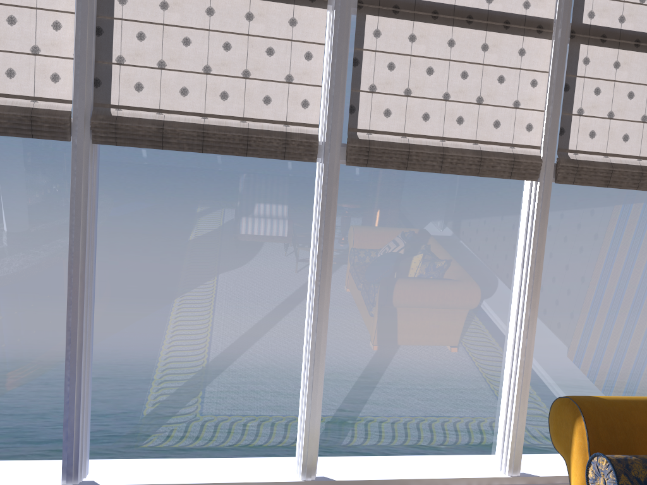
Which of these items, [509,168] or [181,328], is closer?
[509,168]

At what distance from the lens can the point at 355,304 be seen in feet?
84.5

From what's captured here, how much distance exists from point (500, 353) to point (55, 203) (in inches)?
810

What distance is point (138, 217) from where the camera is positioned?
2406 cm

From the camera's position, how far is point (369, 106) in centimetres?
361

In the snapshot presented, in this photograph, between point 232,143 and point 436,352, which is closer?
point 232,143

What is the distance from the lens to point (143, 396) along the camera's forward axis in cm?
2322

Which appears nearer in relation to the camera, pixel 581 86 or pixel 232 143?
pixel 232 143

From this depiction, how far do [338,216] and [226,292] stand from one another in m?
6.32

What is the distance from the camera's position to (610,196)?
26975mm

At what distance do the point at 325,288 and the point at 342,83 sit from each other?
132 cm

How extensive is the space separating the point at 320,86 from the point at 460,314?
2390 centimetres

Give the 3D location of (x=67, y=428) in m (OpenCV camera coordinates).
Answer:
(-1.66, 1.12, 3.47)

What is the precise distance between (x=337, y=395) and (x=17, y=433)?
1286cm

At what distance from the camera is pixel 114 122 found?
3.31 m

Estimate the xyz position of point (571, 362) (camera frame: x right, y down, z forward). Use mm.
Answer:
(11024, 5344, 26182)

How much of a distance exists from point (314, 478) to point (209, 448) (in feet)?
72.2

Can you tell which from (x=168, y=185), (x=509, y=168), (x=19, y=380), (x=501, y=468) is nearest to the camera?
(x=509, y=168)

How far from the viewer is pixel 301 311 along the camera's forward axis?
83.0ft

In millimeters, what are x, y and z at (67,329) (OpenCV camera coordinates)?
(-1632, 496, 3409)

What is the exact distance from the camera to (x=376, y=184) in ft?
89.2

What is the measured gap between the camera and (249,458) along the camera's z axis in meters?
7.07

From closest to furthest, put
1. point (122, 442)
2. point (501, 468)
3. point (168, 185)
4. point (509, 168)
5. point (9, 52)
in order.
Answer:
1. point (9, 52)
2. point (509, 168)
3. point (501, 468)
4. point (122, 442)
5. point (168, 185)
